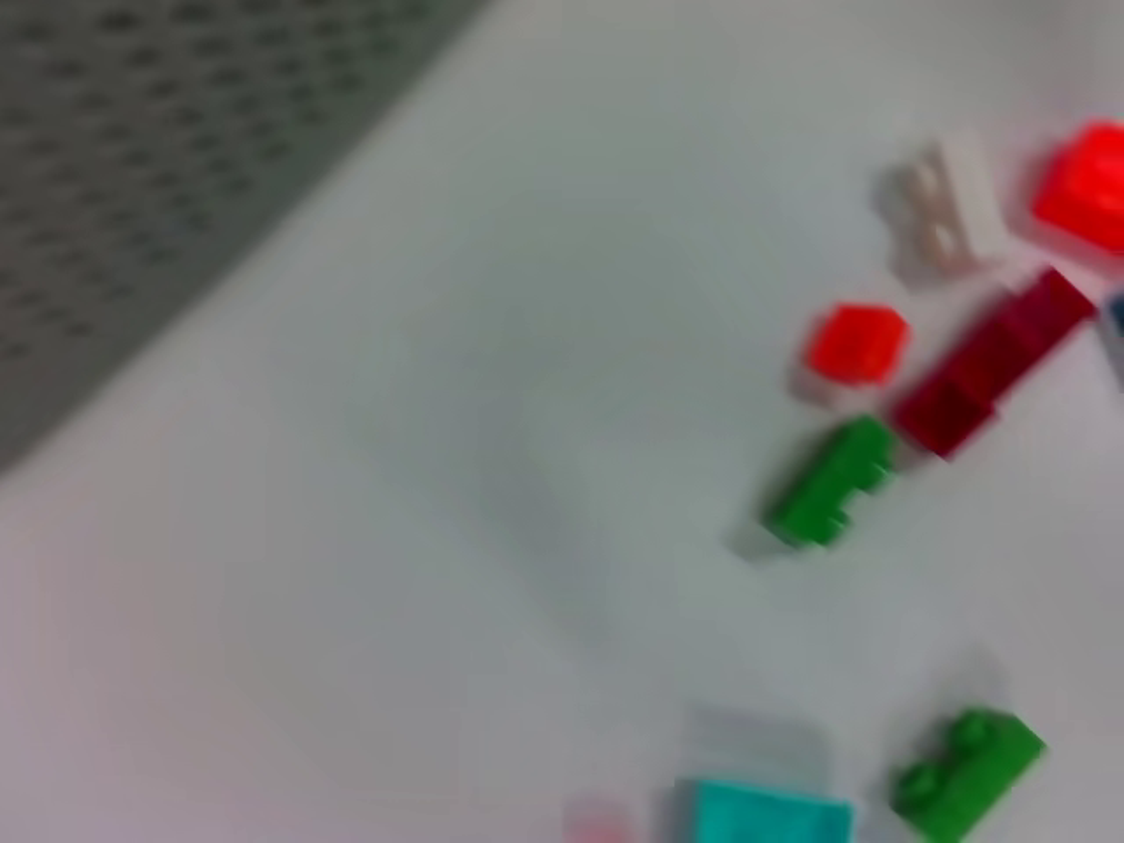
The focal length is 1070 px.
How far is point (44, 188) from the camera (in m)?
0.166
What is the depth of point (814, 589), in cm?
24.3
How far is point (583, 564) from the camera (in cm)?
24.2
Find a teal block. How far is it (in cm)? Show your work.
Position in the image: (764, 812)
Endpoints: (691, 811), (852, 811)
Size in the image = 852 - 691 = 161 px
Real size ≈ 3.5 cm
Depth = focal length · real size / size in the image = 1070 · 3.5 / 161 = 23.3 cm
